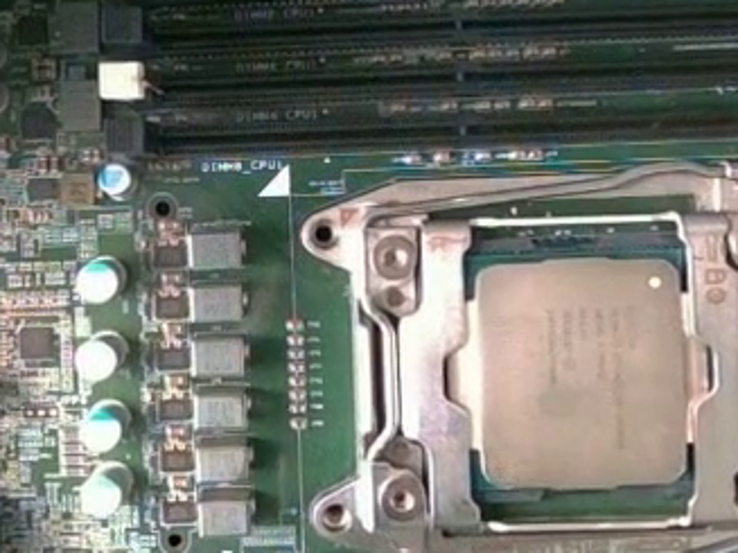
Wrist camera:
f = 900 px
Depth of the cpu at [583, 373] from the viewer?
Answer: The camera is separated from the cpu at [583, 373] by 16.8cm.
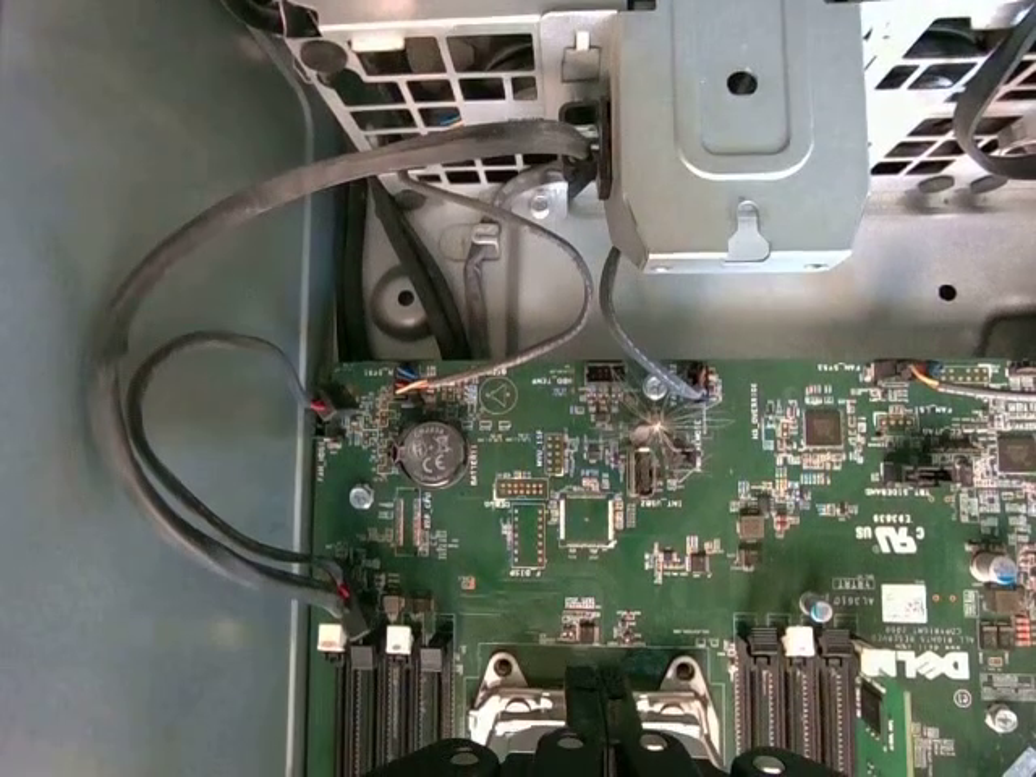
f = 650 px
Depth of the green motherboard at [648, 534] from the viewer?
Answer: The camera is separated from the green motherboard at [648, 534] by 20.1cm.
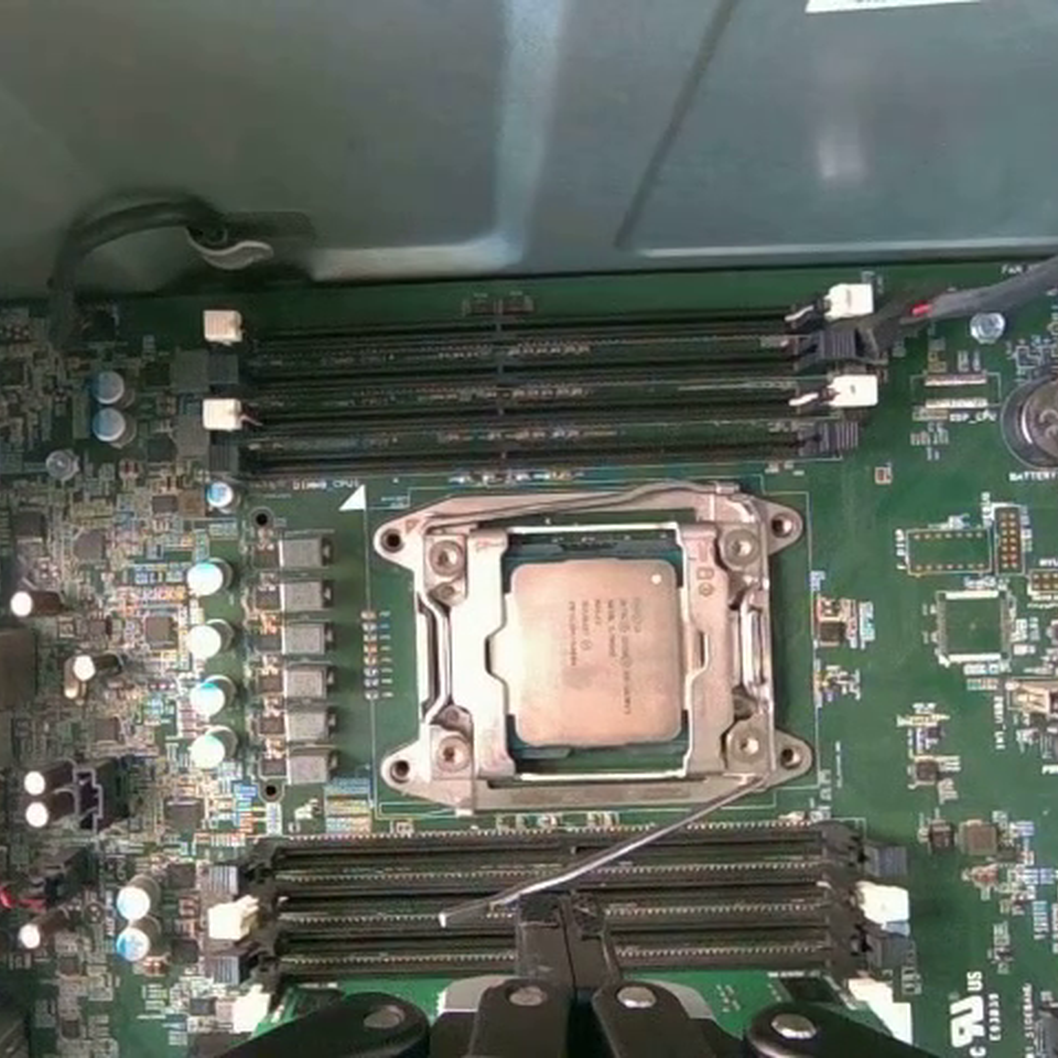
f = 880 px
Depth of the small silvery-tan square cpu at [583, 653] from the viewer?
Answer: The camera is separated from the small silvery-tan square cpu at [583, 653] by 20.3cm.
